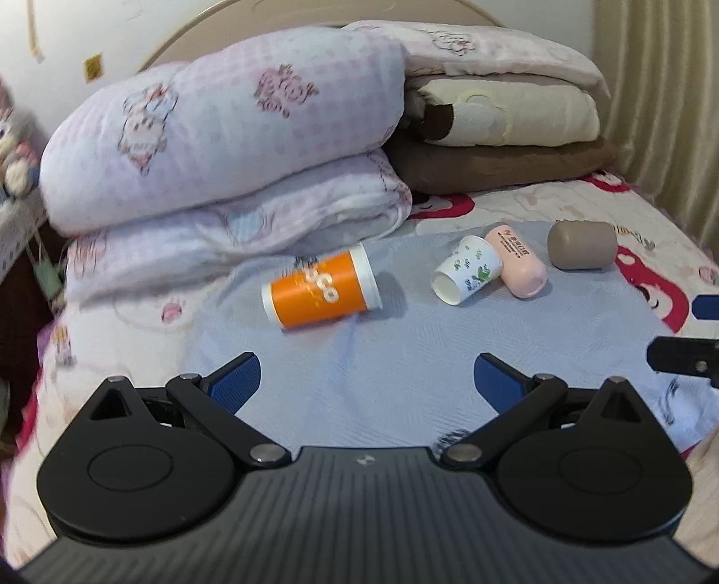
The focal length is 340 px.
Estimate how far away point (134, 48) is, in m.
0.67
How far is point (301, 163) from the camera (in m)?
0.47
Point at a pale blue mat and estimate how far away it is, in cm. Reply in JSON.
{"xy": [405, 360], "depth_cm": 37.4}
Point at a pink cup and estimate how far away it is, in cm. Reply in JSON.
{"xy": [521, 267], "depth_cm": 40.2}
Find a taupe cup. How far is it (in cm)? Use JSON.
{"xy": [582, 245], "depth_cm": 42.1}
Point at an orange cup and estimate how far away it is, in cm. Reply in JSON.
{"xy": [321, 290], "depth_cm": 38.4}
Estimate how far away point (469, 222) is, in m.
0.61
